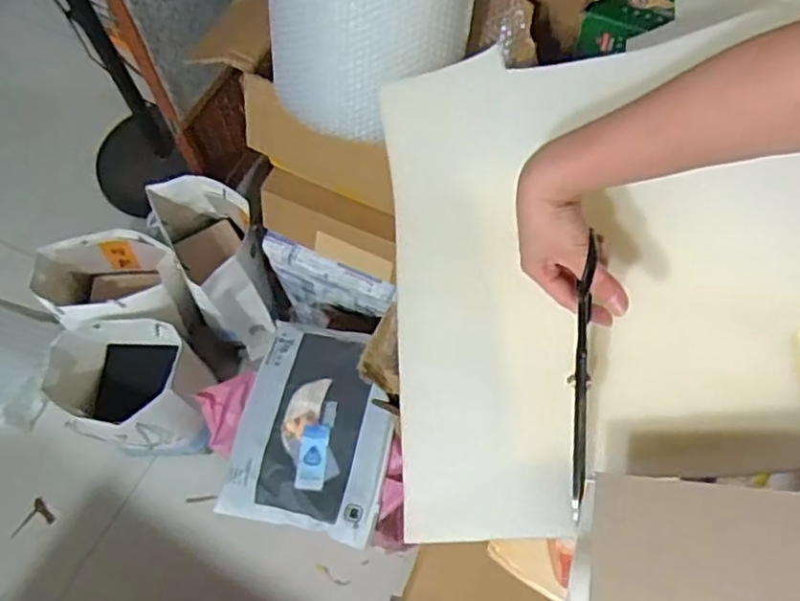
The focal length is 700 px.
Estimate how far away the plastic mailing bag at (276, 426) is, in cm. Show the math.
Edges: (341, 332), (292, 526)
Real span ≈ 30.1 cm
Span in pixels = √((341 − 292)² + (526 − 332)²) = 200 px
Depth = focal length × real span / span in pixels = 700 × 30.1 / 200 = 105.3 cm
